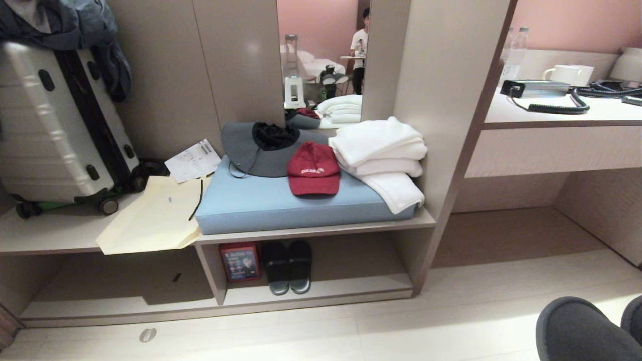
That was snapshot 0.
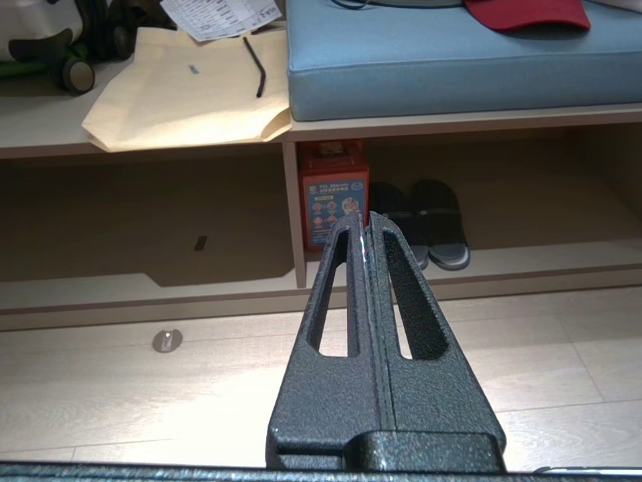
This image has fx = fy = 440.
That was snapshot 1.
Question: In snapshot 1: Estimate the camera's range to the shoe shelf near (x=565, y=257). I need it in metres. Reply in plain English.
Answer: That's 0.910 meters.

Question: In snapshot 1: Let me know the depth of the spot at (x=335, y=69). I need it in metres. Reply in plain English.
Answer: Around 0.623 meters.

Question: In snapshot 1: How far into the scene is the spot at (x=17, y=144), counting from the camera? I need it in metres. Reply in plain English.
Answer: It's 0.645 meters away.

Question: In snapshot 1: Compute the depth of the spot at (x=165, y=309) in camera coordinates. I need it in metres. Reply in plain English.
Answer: It's roughly 0.886 meters from the lens.

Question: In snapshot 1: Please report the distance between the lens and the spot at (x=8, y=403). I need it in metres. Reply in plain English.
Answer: Looks like 0.795 meters.

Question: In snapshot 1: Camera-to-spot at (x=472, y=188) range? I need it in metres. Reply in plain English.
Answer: The spot at (x=472, y=188) sits about 1.082 meters away.

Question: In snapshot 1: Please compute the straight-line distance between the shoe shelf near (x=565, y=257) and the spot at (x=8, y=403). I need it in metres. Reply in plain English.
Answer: About 1.128 meters apart.

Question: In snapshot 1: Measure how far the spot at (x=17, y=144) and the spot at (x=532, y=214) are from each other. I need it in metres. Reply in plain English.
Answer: ~1.012 meters

